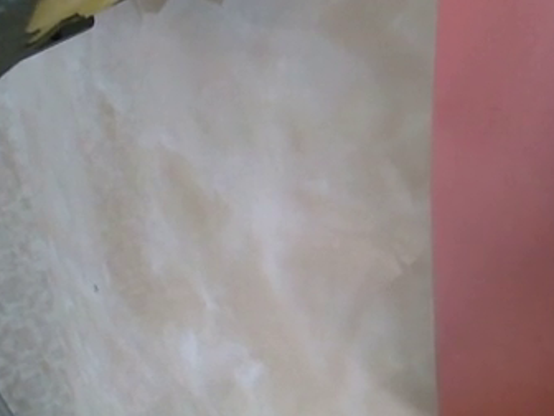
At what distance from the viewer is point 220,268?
142mm

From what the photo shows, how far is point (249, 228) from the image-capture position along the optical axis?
127 mm

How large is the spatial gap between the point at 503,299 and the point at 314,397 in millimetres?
56

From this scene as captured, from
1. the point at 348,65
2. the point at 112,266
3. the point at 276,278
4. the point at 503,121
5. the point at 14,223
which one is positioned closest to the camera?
the point at 503,121

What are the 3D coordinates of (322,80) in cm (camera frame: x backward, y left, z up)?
(-9.9, -0.7, 1.9)

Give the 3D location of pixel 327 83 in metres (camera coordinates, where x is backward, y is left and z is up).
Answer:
(-0.098, -0.008, 0.019)

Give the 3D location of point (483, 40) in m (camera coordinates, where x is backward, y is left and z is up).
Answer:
(-0.071, -0.023, 0.019)

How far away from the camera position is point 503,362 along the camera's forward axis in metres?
0.08

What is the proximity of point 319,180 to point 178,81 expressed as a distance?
0.157ft

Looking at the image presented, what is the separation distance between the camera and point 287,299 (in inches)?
4.77

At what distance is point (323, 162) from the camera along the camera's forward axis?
10.3 cm

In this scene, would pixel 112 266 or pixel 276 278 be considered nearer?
pixel 276 278

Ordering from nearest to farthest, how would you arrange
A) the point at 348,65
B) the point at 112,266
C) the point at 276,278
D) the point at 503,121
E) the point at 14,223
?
the point at 503,121
the point at 348,65
the point at 276,278
the point at 112,266
the point at 14,223

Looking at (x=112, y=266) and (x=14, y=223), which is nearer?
(x=112, y=266)

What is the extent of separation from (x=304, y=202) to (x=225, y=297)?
0.04 meters

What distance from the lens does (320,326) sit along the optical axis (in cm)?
11.4

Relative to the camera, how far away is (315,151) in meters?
0.10

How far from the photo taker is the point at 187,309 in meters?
0.16

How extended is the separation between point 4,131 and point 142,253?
5.03 inches

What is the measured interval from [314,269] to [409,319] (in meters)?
0.02

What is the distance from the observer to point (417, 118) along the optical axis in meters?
0.08

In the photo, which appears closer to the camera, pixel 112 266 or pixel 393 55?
pixel 393 55

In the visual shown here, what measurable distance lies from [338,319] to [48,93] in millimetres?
144
